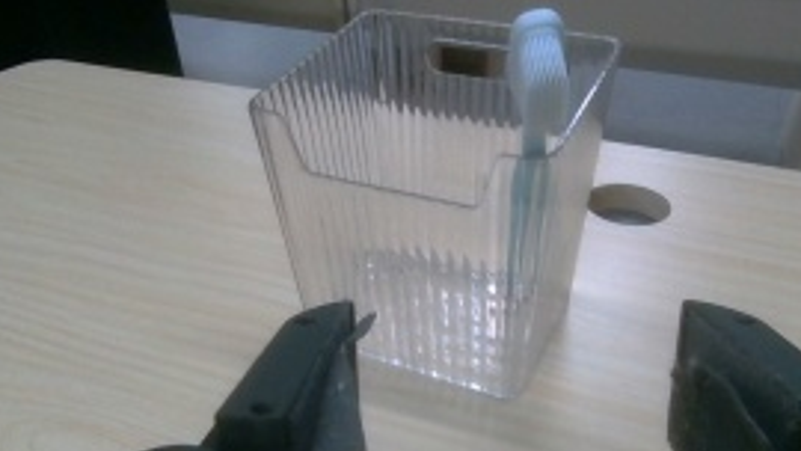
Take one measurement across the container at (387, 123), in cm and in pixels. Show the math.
Physical size ≈ 14.1 cm
Edge pixels: (378, 357), (446, 19)
Size in the image = √((446 − 378)² + (357 − 19)²) = 345 px
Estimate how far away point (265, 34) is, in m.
2.64
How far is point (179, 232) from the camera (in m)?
0.35
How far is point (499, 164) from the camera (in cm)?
18.9
